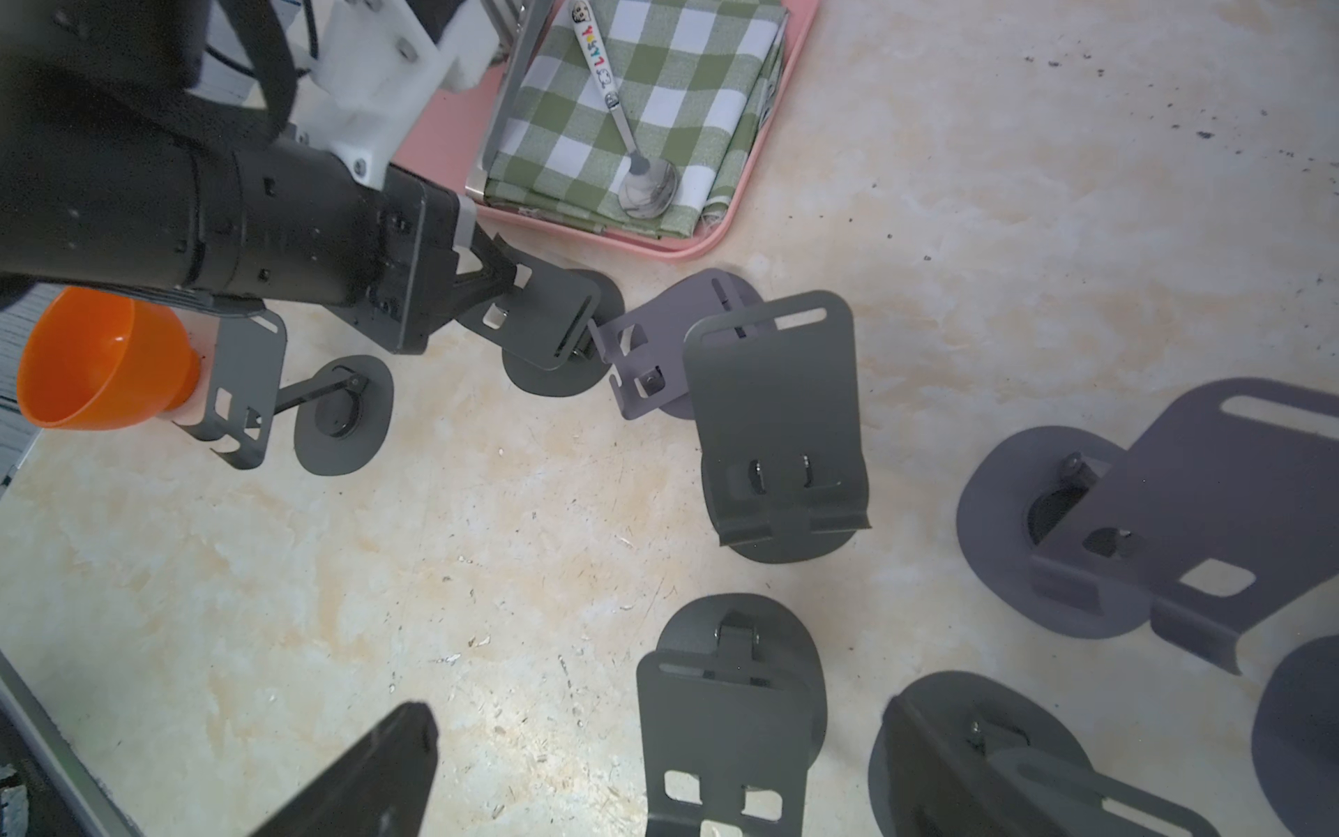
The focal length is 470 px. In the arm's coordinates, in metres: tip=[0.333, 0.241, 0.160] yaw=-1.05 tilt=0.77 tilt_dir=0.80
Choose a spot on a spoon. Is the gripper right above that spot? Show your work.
Spoon: at (648, 187)
Going straight down, the gripper lands at: (712, 663)
Error right in the image ≈ -0.041 m
Error up in the image ≈ 0.234 m
Image right, in the arm's axes = (cos(yaw), sin(yaw)) = (cos(-1.05), sin(-1.05)) = (0.498, -0.867)
Image up, in the arm's axes = (-sin(yaw), cos(yaw)) = (0.867, 0.498)
Move = error right · image right + error up · image up = -0.041 · (0.498, -0.867) + 0.234 · (0.867, 0.498) = (0.182, 0.152) m
New position = tip + move = (0.333, 0.241) + (0.182, 0.152) = (0.515, 0.393) m
Distance to move = √(0.182² + 0.152²) = 0.237 m
Lined up (within 0.02 m)? 0.237 ≥ 0.02, so no
